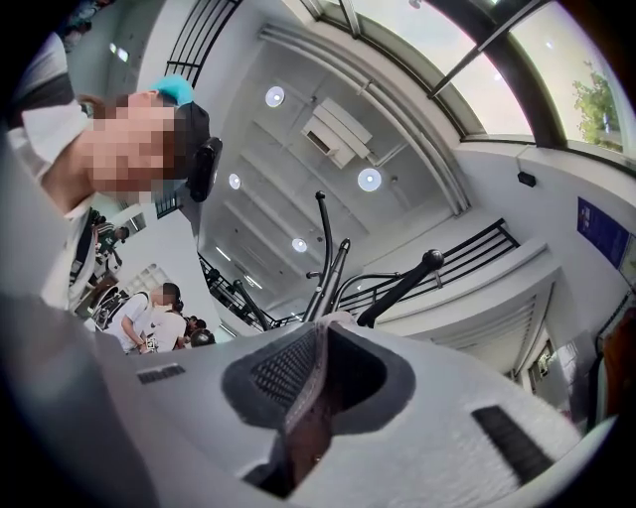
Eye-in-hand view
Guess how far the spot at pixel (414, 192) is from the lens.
11.6 ft

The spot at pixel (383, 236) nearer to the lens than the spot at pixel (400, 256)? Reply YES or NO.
NO

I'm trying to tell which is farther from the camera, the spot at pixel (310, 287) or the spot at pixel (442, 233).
the spot at pixel (310, 287)

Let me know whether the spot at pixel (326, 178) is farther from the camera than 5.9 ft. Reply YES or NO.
YES

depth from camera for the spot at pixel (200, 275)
12.8 ft

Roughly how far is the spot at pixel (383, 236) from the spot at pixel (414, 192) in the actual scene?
5.1 ft

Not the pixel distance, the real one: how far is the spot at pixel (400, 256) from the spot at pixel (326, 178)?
10.3 ft

